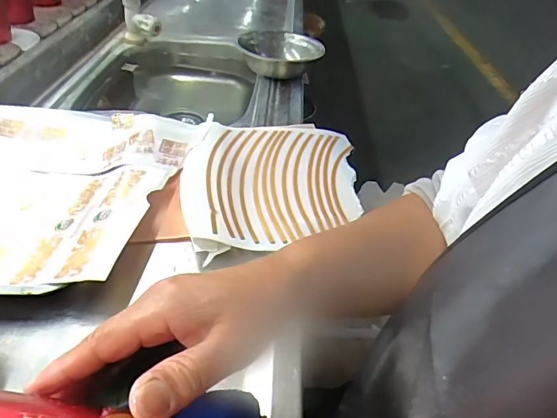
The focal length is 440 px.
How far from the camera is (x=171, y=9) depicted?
1.318 meters

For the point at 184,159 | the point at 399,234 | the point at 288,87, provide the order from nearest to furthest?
1. the point at 399,234
2. the point at 184,159
3. the point at 288,87

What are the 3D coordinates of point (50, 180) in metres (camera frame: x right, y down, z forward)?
(-0.280, -0.036, 0.544)

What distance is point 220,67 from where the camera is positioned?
3.399 ft

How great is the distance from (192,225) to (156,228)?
38 mm

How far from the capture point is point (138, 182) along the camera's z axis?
49.7cm

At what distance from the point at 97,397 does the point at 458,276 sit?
205mm

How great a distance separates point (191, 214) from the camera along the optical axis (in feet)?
1.635

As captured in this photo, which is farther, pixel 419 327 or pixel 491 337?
pixel 419 327

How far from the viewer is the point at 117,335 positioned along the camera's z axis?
0.716ft

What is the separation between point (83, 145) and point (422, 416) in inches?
21.89

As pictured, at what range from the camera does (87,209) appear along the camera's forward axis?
0.477 metres

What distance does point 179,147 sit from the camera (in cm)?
58.5

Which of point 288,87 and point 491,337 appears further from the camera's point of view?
point 288,87

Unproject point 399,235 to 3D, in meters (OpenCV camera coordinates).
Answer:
(0.086, 0.019, 0.314)

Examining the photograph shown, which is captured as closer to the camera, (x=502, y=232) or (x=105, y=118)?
(x=502, y=232)

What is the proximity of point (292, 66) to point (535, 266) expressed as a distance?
65.1 cm

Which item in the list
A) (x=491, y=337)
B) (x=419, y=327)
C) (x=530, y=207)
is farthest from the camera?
(x=419, y=327)

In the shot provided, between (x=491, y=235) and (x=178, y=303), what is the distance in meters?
0.165

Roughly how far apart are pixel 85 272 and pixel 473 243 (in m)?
0.307

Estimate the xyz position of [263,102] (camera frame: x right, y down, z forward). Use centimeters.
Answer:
(-2.4, -17.5, 72.7)

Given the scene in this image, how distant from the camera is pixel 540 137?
0.738ft

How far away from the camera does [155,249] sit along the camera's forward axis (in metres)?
0.456
